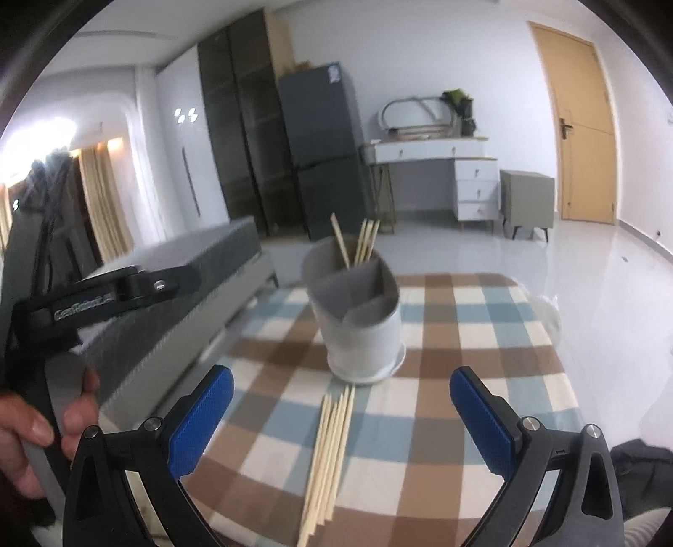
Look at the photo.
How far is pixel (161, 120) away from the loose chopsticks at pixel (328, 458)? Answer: I get 3.25 m.
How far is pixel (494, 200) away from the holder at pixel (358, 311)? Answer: I get 1.88 m.
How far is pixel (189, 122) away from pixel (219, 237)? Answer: I get 1.90 m.
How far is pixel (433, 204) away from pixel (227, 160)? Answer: I get 1.94 m.
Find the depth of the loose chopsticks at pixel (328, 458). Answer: Looks like 0.25 m.
